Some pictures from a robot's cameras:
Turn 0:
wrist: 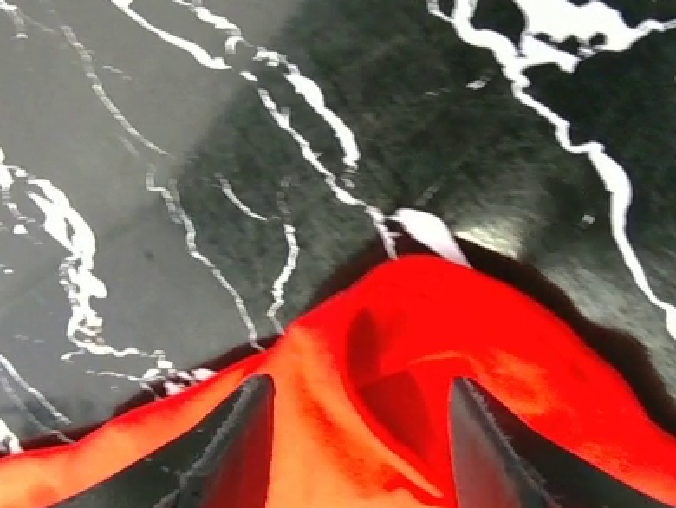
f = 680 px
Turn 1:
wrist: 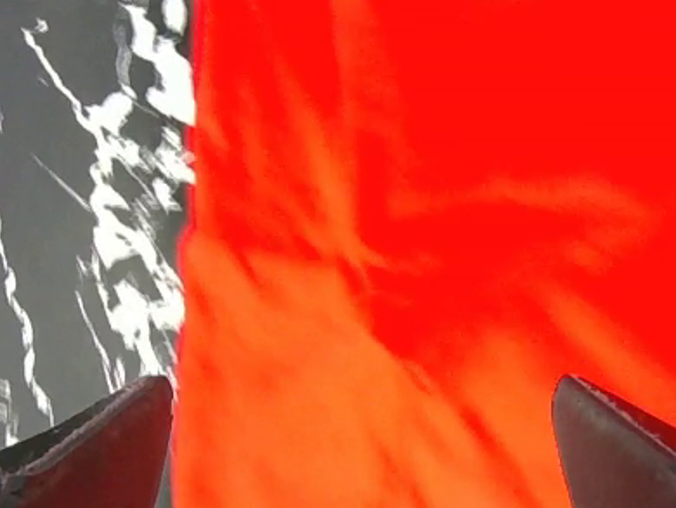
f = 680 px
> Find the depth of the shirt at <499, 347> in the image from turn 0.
6.4 inches
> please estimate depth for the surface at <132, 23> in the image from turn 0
7.1 inches
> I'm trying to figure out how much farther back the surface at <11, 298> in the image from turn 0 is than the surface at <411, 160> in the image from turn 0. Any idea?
3.6 inches
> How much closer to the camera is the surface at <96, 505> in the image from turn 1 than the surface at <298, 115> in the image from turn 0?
2.5 inches
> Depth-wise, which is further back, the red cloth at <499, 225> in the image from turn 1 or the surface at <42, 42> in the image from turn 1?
The surface at <42, 42> in the image from turn 1
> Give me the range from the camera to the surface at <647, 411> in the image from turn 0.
6.6 inches
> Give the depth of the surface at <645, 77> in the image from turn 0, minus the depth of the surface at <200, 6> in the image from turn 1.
-4.7 inches
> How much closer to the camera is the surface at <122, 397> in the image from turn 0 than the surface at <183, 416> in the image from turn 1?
1.5 inches
